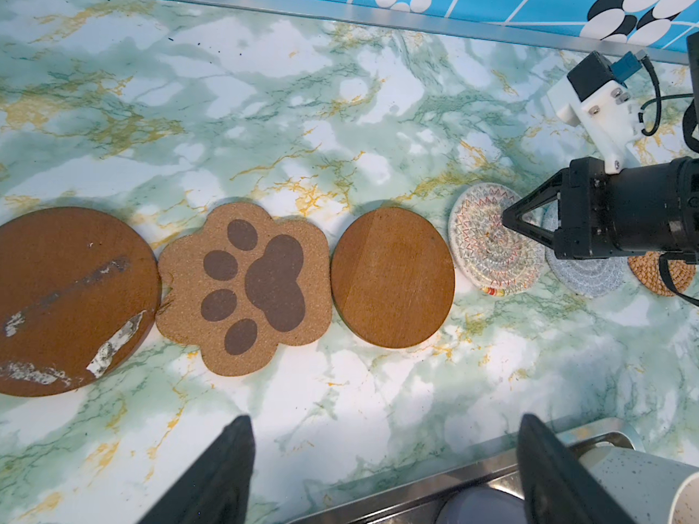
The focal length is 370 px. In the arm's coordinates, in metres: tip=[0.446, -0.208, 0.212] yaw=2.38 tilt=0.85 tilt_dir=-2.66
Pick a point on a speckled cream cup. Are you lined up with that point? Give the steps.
Speckled cream cup: at (690, 509)
Going straight down, the gripper lands at: (289, 385)
Error right in the image ≈ 0.308 m
Error up in the image ≈ -0.091 m
Image right, in the arm's axes = (cos(yaw), sin(yaw)) = (cos(2.38), sin(2.38)) = (-0.724, 0.690)
Image up, in the arm's axes = (-sin(yaw), cos(yaw)) = (-0.690, -0.724)
Move = error right × image right + error up × image up = 0.308 × (-0.724, 0.690) + (-0.091) × (-0.690, -0.724) = (-0.160, 0.278) m
Target = tip + move = (0.446, -0.208) + (-0.160, 0.278) = (0.286, 0.070) m
Length of the move = √((-0.160)² + 0.278²) = 0.321 m
Lined up (within 0.02 m)? 0.321 ≥ 0.02, so no
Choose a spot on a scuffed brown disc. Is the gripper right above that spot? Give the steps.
Scuffed brown disc: at (54, 289)
Going straight down, the gripper lands at: (289, 385)
Error right in the image ≈ -0.153 m
Error up in the image ≈ 0.057 m
Image right, in the arm's axes = (cos(yaw), sin(yaw)) = (cos(2.38), sin(2.38)) = (-0.724, 0.690)
Image up, in the arm's axes = (-sin(yaw), cos(yaw)) = (-0.690, -0.724)
Move = error right × image right + error up × image up = -0.153 × (-0.724, 0.690) + 0.057 × (-0.690, -0.724) = (0.071, -0.147) m
Target = tip + move = (0.446, -0.208) + (0.071, -0.147) = (0.517, -0.355) m
Length of the move = √(0.071² + (-0.147)²) = 0.163 m
Lined up (within 0.02 m)? 0.163 ≥ 0.02, so no
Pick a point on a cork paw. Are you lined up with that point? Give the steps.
Cork paw: at (243, 273)
Going straight down, the gripper lands at: (289, 385)
Error right in the image ≈ -0.040 m
Error up in the image ≈ 0.075 m
Image right, in the arm's axes = (cos(yaw), sin(yaw)) = (cos(2.38), sin(2.38)) = (-0.724, 0.690)
Image up, in the arm's axes = (-sin(yaw), cos(yaw)) = (-0.690, -0.724)
Move = error right × image right + error up × image up = -0.040 × (-0.724, 0.690) + 0.075 × (-0.690, -0.724) = (-0.023, -0.082) m
Target = tip + move = (0.446, -0.208) + (-0.023, -0.082) = (0.423, -0.290) m
Length of the move = √((-0.023)² + (-0.082)²) = 0.085 m
Lined up (within 0.02 m)? 0.085 ≥ 0.02, so no
